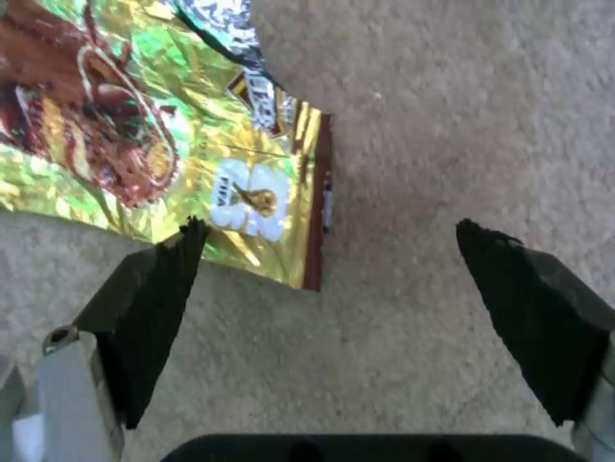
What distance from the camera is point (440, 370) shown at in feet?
0.420

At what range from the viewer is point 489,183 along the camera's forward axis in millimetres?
125

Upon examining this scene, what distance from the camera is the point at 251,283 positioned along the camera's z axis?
12.9 centimetres

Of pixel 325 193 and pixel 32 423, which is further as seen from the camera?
pixel 325 193

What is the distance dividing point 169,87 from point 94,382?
0.085 meters

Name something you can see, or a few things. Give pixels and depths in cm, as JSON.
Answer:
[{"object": "wrapper", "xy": [147, 141], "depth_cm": 12.2}]

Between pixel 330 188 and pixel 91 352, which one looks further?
pixel 330 188

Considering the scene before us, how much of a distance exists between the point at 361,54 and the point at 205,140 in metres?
0.067

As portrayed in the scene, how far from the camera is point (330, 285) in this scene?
12.8 cm

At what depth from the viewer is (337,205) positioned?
4.99 inches

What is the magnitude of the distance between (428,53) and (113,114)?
0.125 metres

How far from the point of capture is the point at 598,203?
12.3 cm

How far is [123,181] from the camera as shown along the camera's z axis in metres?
0.124

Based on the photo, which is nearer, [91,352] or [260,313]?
[91,352]

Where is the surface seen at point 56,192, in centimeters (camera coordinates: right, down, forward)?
(-10.1, -1.2, 12.5)

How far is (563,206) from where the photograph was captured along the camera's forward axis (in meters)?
0.124

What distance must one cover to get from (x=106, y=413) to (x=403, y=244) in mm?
105

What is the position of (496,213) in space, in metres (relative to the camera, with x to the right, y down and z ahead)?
(0.076, -0.006, 0.125)
